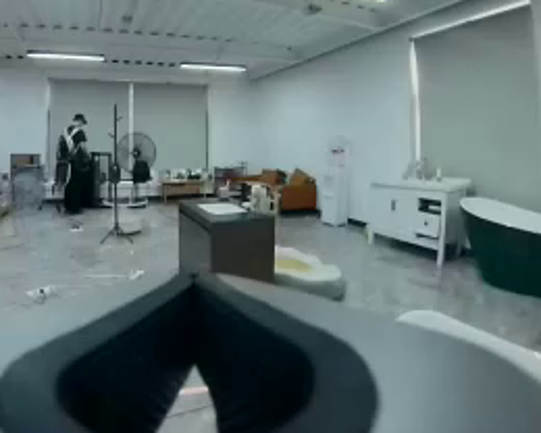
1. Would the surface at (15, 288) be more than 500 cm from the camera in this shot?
No
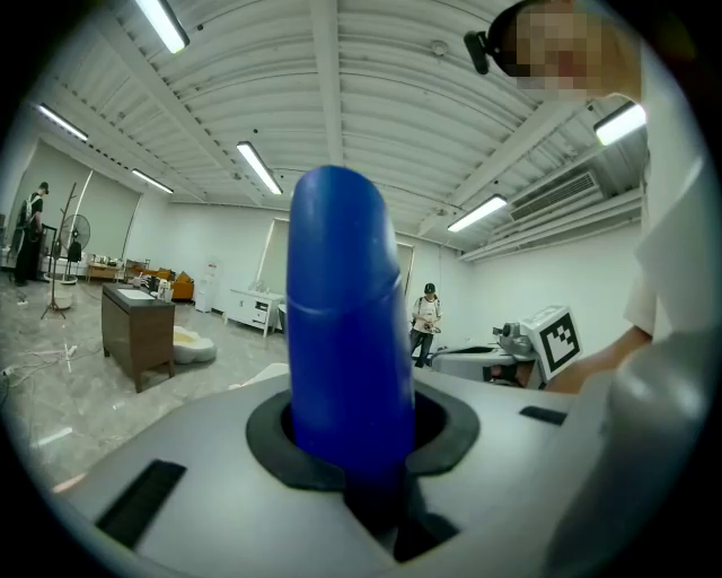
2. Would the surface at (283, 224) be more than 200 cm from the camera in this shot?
Yes
